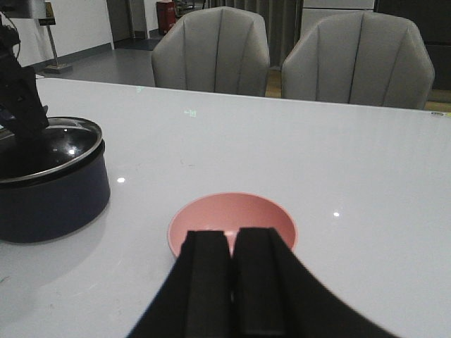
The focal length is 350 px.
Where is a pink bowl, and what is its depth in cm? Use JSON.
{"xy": [226, 211], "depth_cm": 42.8}
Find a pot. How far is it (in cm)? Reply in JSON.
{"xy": [55, 186], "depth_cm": 40.2}
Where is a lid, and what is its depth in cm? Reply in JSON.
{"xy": [69, 139], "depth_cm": 47.1}
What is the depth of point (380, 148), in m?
0.650
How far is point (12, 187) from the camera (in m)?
0.390
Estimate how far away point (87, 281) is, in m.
0.379
